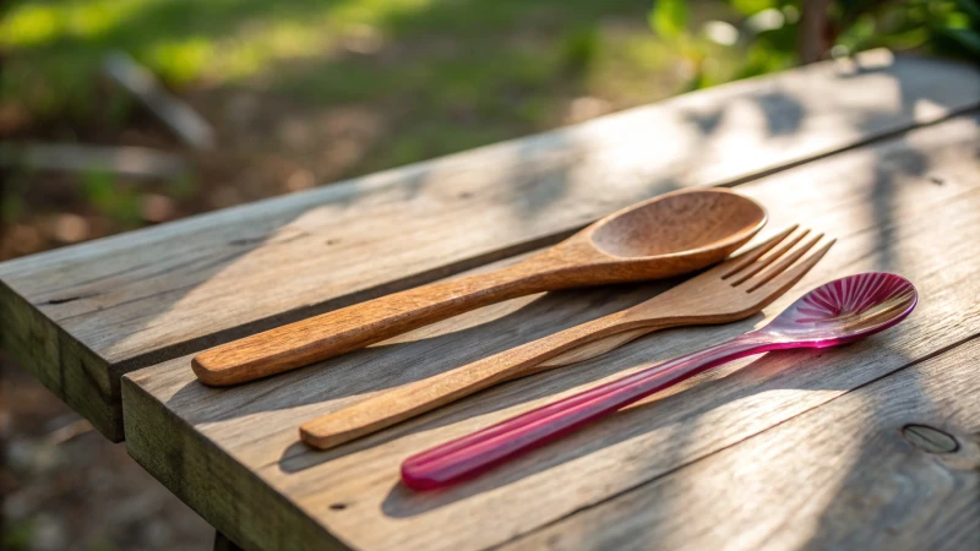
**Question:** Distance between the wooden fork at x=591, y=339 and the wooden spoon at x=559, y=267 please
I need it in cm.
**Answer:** It comes to 4.7 centimeters.

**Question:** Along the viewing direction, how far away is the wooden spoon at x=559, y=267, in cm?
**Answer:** Around 54.2 centimeters.

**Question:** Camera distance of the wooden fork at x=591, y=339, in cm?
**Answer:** Its depth is about 50.3 centimeters.

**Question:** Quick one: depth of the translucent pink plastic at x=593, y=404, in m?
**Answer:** Roughly 0.460 meters.

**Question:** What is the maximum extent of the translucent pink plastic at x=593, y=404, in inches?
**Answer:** Estimated 6.5 inches.

